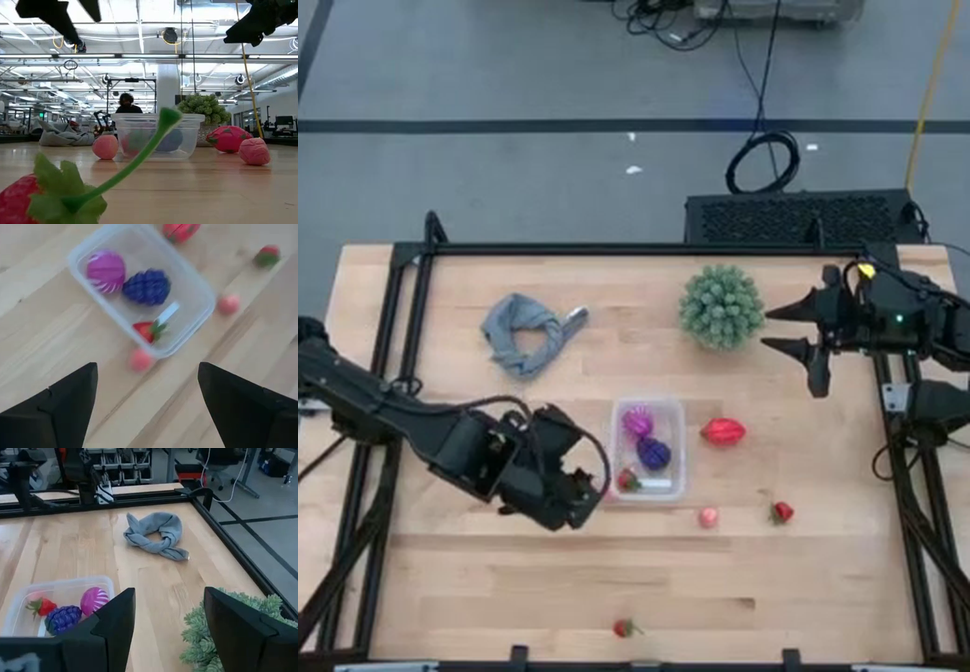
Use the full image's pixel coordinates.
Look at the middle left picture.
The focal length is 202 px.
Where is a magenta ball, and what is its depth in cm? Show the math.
Position in the image: (104, 270)
Opposite edges: (105, 250), (105, 292)
Span in pixels = 292 − 250 = 42 px
Physical span ≈ 5.1 cm
Distance from the camera = focal length × physical span / span in pixels = 202 × 5.1 / 42 = 24.5 cm
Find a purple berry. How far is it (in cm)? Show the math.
Position in the image: (146, 287)
Opposite edges: (122, 287), (170, 287)
Span in pixels = 170 − 122 = 48 px
Physical span ≈ 6.3 cm
Distance from the camera = focal length × physical span / span in pixels = 202 × 6.3 / 48 = 26.5 cm
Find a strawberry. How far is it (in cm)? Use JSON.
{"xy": [148, 330], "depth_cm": 25.8}
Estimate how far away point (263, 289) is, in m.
0.342
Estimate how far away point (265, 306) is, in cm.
33.6
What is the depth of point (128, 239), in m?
0.311
